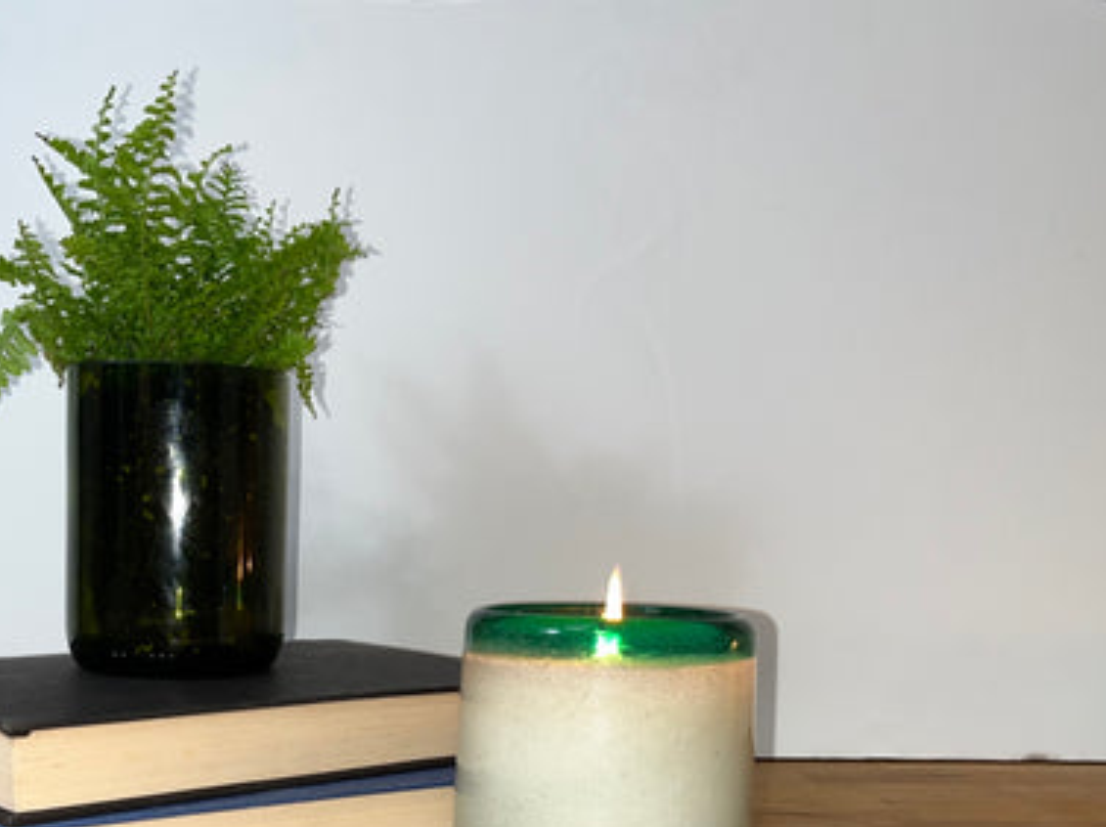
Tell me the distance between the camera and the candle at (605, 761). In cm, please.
Approximately 59cm
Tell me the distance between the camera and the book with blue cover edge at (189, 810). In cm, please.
Approximately 62cm
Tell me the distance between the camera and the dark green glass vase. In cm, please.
Approximately 68cm
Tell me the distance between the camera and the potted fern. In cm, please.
Approximately 68cm
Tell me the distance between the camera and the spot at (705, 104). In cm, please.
Approximately 90cm
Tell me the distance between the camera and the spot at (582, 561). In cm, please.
Approximately 90cm
